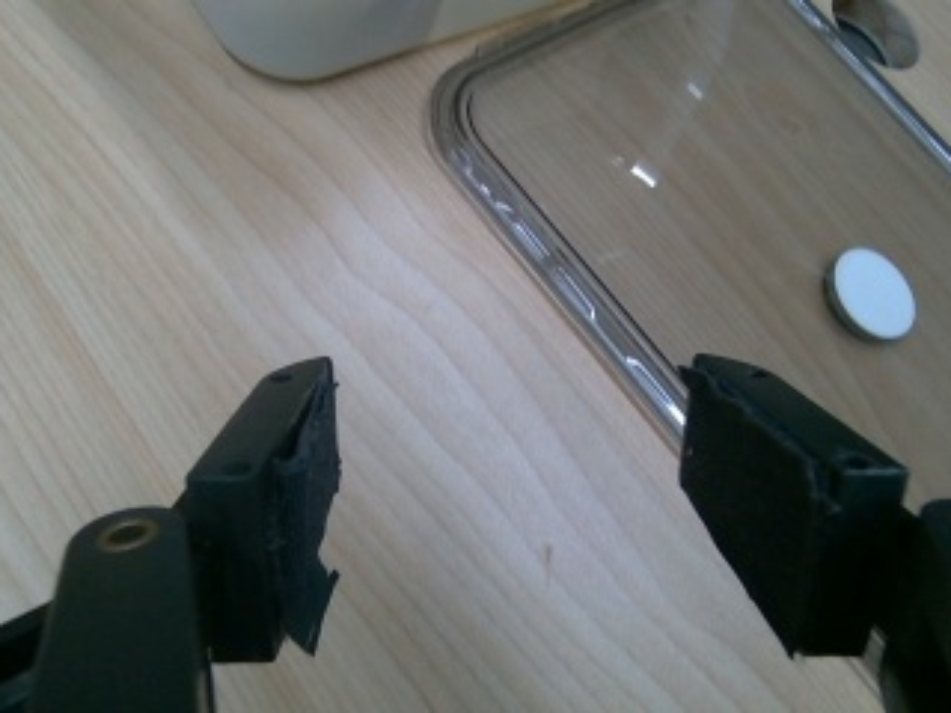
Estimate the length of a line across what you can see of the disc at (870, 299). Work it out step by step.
Actual size: about 3.6 cm
Edges: (840, 253), (896, 337)
Size in pixels = sqrt((896 - 840)^2 + (337 - 253)^2) = 101 px
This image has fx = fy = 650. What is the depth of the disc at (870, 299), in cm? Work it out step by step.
Depth = focal length * actual size / size in pixels = 650 * 3.6 / 101 = 23.2 cm
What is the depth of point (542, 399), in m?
0.189
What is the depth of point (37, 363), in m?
0.156
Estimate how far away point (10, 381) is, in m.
0.153
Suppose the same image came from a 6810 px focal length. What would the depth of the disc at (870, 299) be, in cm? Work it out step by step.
Depth = focal length * actual size / size in pixels = 6810 * 3.6 / 101 = 242.7 cm
